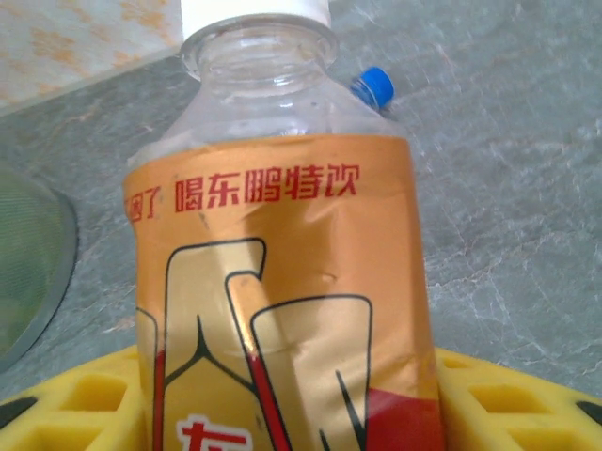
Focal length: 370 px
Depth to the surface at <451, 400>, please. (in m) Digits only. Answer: 0.064
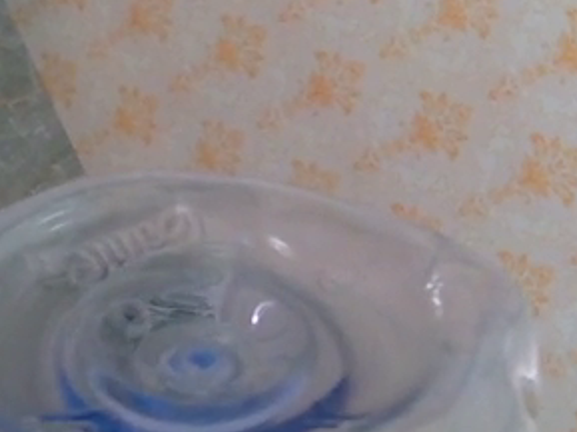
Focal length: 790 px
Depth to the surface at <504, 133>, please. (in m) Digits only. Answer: 0.614
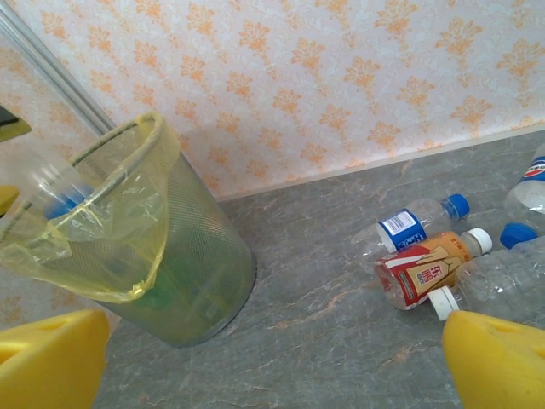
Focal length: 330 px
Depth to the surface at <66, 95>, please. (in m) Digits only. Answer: 0.707
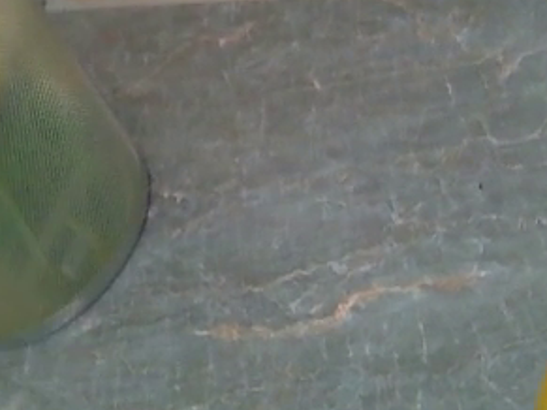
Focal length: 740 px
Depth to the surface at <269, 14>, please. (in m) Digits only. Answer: 0.643
